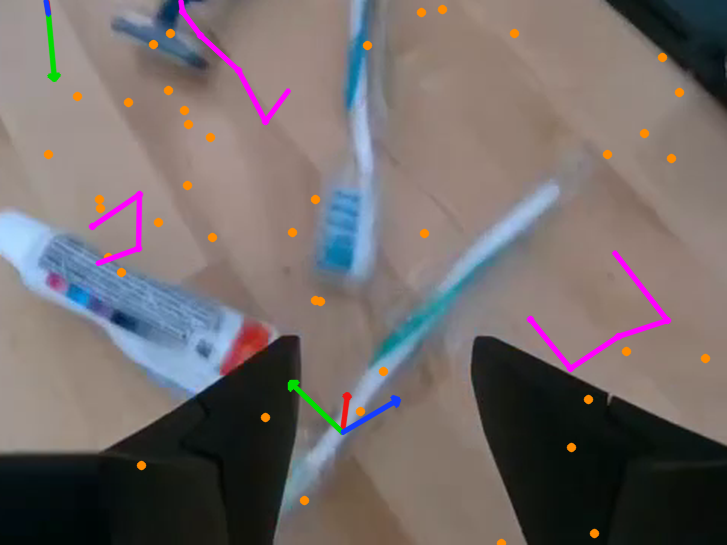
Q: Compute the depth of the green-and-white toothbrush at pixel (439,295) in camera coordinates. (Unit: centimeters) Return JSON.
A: {"answer_cm": 17.0}
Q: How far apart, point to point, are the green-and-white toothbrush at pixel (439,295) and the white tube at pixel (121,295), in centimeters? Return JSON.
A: {"answer_cm": 10.3}
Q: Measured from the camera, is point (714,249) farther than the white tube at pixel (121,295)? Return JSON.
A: {"answer": true}
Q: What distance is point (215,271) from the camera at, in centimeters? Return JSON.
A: {"answer_cm": 17.2}
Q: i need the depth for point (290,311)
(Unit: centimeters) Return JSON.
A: {"answer_cm": 16.8}
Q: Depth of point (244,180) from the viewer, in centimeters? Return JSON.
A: {"answer_cm": 18.5}
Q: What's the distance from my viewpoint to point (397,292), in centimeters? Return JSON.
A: {"answer_cm": 17.1}
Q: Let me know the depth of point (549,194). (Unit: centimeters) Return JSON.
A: {"answer_cm": 18.5}
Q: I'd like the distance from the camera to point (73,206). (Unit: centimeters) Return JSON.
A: {"answer_cm": 18.0}
